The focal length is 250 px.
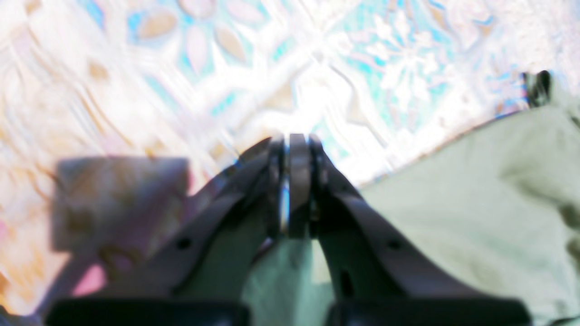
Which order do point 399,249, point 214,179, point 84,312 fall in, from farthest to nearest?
point 214,179
point 399,249
point 84,312

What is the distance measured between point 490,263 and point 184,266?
17.6 cm

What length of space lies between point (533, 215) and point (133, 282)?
21.6cm

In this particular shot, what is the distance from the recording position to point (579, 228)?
0.520ft

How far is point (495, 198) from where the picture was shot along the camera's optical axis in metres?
0.151

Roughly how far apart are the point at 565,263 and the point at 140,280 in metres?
0.238

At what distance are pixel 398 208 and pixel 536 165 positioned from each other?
104mm

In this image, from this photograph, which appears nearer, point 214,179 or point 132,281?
point 132,281

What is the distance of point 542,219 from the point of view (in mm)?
158

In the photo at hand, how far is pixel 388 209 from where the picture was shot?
0.133m

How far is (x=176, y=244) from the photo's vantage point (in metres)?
0.063

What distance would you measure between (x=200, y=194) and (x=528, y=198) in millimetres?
200

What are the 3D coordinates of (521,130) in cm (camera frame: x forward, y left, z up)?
(15.5, -14.5, 2.2)

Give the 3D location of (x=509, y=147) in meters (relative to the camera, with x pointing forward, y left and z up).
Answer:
(0.154, -0.135, 0.012)

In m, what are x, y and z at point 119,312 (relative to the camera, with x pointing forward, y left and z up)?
(0.039, 0.028, -0.024)

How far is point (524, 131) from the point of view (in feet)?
0.510

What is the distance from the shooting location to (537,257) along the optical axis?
155 millimetres

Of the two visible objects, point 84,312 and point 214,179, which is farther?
point 214,179

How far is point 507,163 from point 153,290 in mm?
195

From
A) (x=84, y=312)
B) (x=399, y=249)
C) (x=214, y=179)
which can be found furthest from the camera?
(x=214, y=179)

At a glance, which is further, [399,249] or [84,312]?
[399,249]

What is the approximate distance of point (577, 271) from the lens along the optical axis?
15.5 centimetres

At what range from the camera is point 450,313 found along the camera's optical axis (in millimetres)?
40
